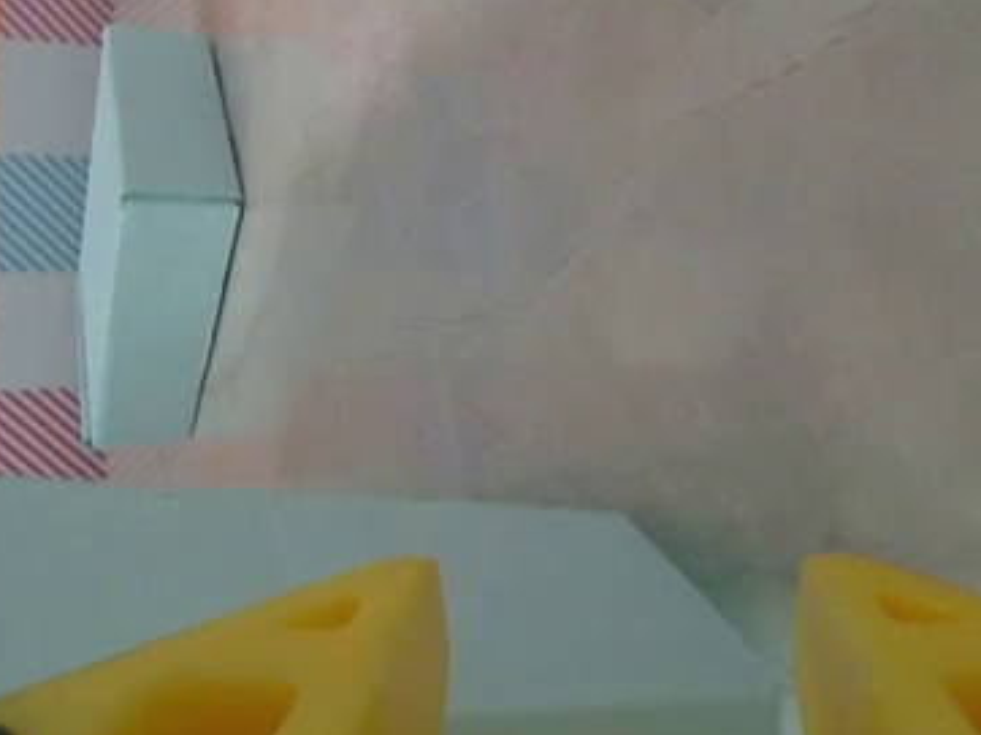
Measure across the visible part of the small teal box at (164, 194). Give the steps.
Real size ≈ 17.7 cm
Edges: (137, 444), (182, 34)
Size in the image = sqrt((182 - 137)^2 + (444 - 34)^2) = 412 px
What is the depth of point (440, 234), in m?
0.232
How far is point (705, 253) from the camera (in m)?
0.148
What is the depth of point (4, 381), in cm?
77.7
